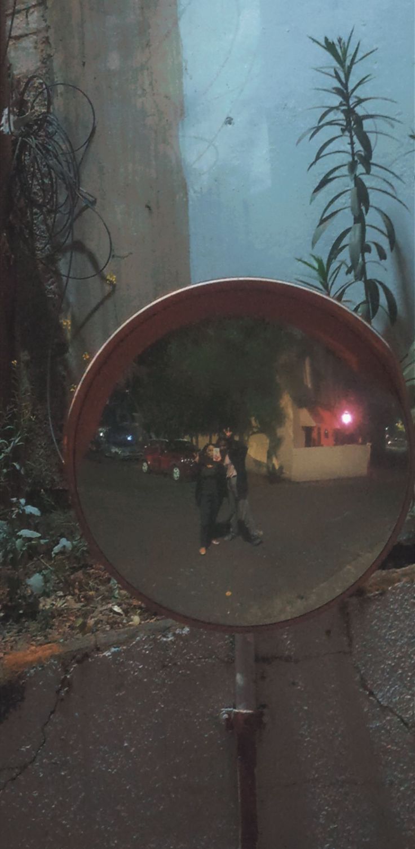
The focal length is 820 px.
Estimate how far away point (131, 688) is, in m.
1.36
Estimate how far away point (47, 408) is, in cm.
229.7
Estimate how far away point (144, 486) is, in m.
0.98
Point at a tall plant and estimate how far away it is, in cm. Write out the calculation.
Position in the image: (353, 185)
Edges: (351, 32), (368, 320)
Apparent span = √((368 - 351)² + (320 - 32)²) = 289 px
True span ≈ 70.0 cm
Depth = focal length · true span / apparent span = 820 · 70.0 / 289 = 198.6 cm
